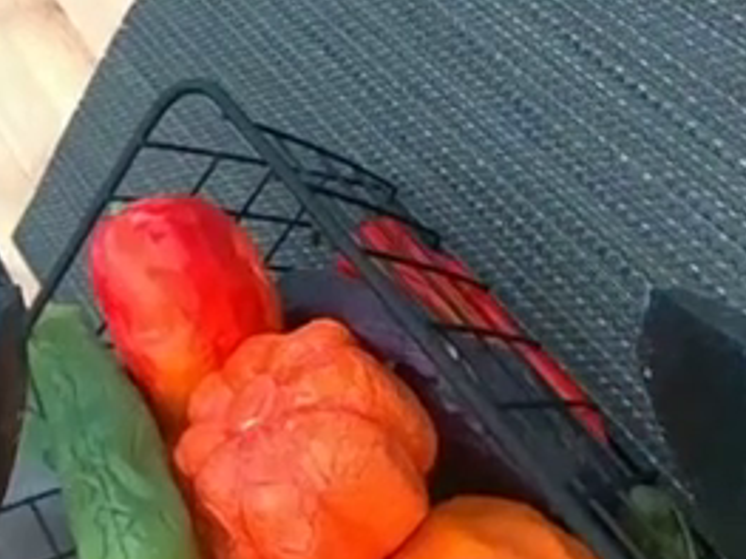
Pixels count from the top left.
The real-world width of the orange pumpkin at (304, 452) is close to 73 millimeters.
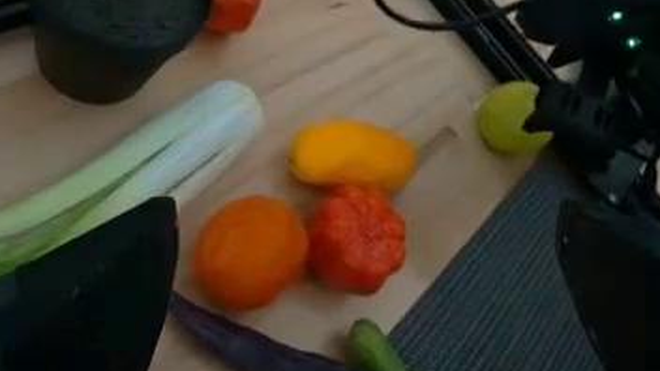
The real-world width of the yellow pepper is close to 49 millimeters.
